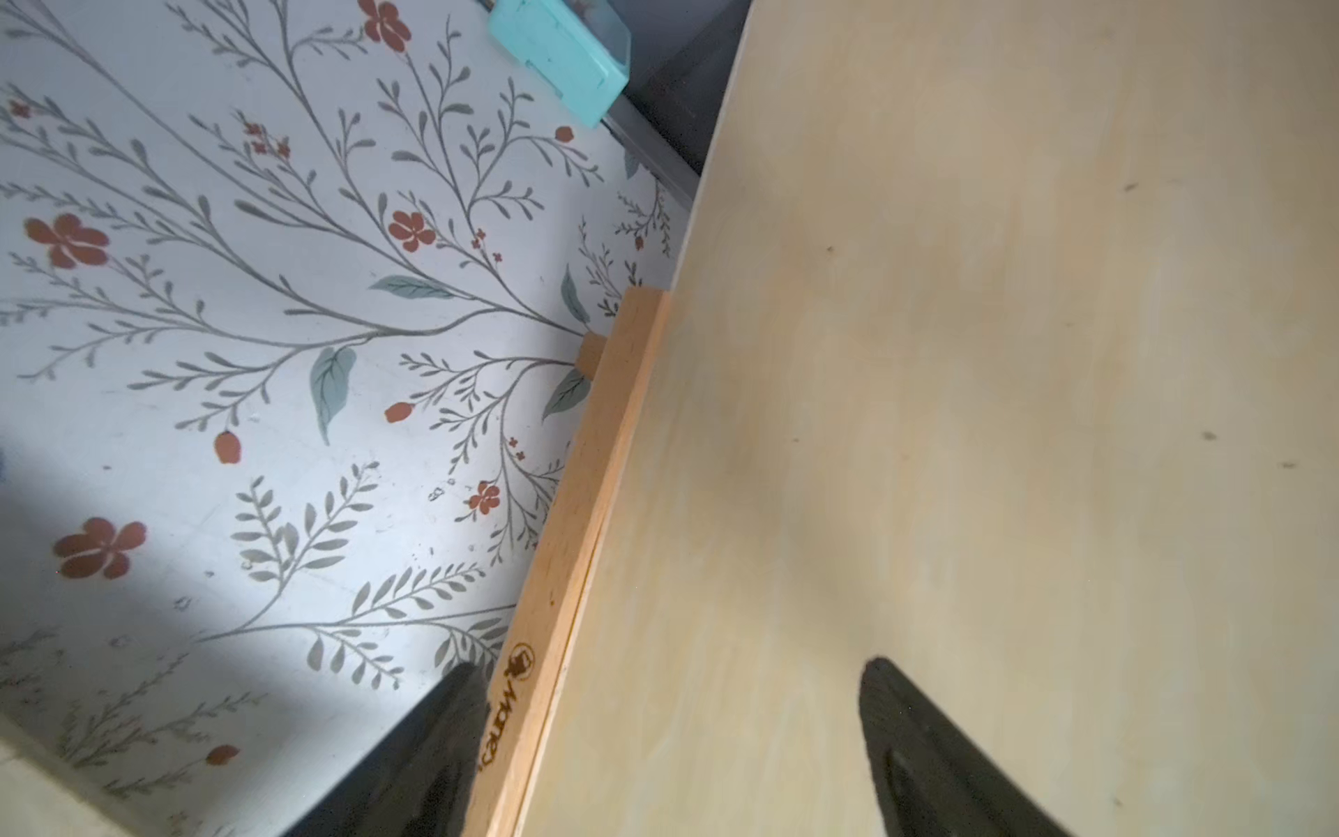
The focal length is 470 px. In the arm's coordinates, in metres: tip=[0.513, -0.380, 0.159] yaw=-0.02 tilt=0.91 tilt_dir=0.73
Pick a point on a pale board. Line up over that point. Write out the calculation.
Pale board: pixel (1016, 399)
Going straight down, the gripper lands at: (446, 575)
Error right in the picture ≈ 0.102 m
Error up in the picture ≈ 0.059 m
Picture right, in the arm's axes = (cos(yaw), sin(yaw)) = (cos(-0.02), sin(-0.02)) = (1.000, -0.020)
Picture up, in the arm's axes = (-sin(yaw), cos(yaw)) = (0.020, 1.000)
Move = error right * picture right + error up * picture up = 0.102 * (1.000, -0.020) + 0.059 * (0.020, 1.000) = (0.103, 0.057) m
New position = tip + move = (0.513, -0.380) + (0.103, 0.057) = (0.616, -0.323) m
Distance to move = sqrt(0.103^2 + 0.057^2) = 0.118 m
Lined up already (within 0.02 m)? 0.118 >= 0.02, so no
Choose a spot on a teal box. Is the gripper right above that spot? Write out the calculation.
Teal box: pixel (563, 54)
Going straight down, the gripper lands at: (446, 575)
Error right in the picture ≈ 0.034 m
Error up in the picture ≈ 0.218 m
Picture right, in the arm's axes = (cos(yaw), sin(yaw)) = (cos(-0.02), sin(-0.02)) = (1.000, -0.020)
Picture up, in the arm's axes = (-sin(yaw), cos(yaw)) = (0.020, 1.000)
Move = error right * picture right + error up * picture up = 0.034 * (1.000, -0.020) + 0.218 * (0.020, 1.000) = (0.038, 0.217) m
New position = tip + move = (0.513, -0.380) + (0.038, 0.217) = (0.551, -0.163) m
Distance to move = sqrt(0.038^2 + 0.217^2) = 0.220 m
Lined up (within 0.02 m)? 0.220 >= 0.02, so no
